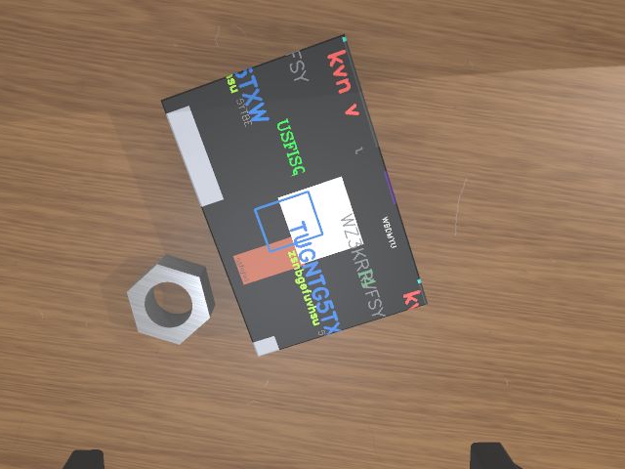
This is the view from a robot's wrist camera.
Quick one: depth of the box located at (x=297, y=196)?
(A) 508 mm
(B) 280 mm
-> B
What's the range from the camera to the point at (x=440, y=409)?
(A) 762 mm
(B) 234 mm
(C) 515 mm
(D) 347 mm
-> D
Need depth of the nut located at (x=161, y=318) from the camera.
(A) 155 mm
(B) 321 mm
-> B
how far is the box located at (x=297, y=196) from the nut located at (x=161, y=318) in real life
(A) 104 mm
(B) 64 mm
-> A
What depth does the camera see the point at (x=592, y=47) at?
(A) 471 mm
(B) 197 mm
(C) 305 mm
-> C
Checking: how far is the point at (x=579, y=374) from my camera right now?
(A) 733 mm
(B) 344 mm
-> B
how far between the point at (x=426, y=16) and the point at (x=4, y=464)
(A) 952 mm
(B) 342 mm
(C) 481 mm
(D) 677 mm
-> B
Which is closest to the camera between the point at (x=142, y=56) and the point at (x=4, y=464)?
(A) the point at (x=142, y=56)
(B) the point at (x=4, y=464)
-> A
